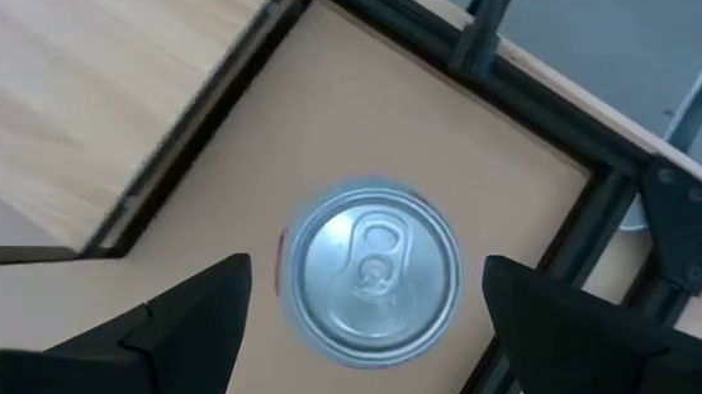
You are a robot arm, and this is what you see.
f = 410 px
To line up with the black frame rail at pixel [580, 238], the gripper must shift right.
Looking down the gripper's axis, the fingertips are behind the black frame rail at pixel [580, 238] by 0.131m.
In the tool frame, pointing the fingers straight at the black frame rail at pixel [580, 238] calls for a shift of 0.142m to the right and 0.053m down.
